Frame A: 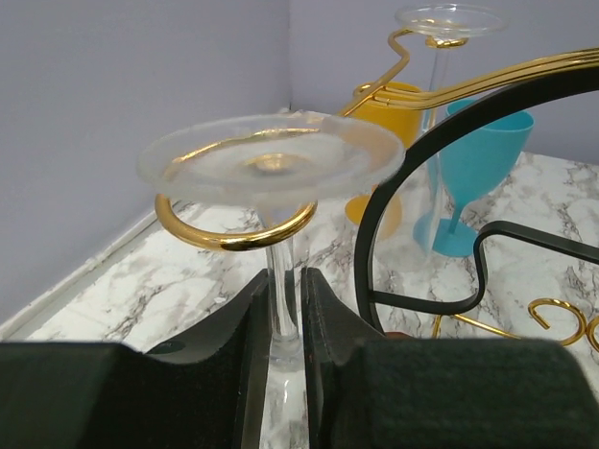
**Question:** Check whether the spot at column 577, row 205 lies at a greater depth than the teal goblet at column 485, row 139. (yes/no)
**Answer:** Yes

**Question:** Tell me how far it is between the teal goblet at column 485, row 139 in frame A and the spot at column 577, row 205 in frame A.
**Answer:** Approximately 294 millimetres

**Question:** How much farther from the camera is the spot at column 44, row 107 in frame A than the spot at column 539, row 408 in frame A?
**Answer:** Approximately 340 millimetres

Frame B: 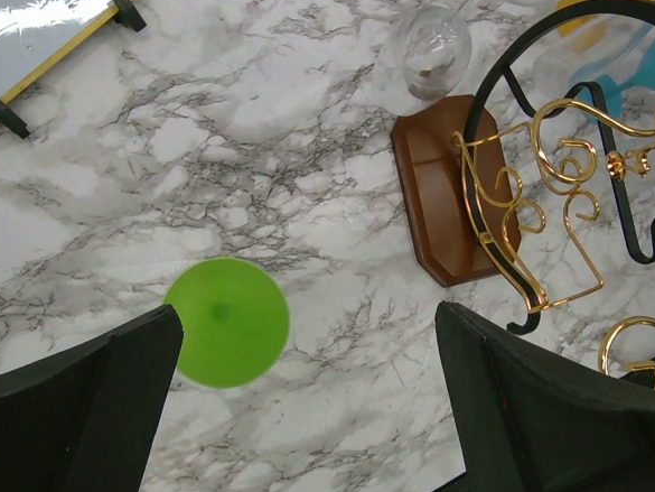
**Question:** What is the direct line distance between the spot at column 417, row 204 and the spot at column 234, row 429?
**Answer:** Approximately 303 millimetres

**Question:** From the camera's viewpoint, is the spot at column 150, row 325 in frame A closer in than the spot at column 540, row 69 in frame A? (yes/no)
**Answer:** No

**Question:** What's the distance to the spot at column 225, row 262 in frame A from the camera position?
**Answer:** Approximately 449 millimetres

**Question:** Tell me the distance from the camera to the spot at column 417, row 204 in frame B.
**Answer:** Approximately 487 millimetres

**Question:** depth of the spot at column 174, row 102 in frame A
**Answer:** Approximately 524 millimetres

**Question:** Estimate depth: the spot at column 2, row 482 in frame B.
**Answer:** Approximately 67 millimetres

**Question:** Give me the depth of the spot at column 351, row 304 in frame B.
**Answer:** Approximately 473 millimetres

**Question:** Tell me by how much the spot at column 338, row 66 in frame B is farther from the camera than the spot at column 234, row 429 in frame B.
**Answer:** Approximately 66 millimetres

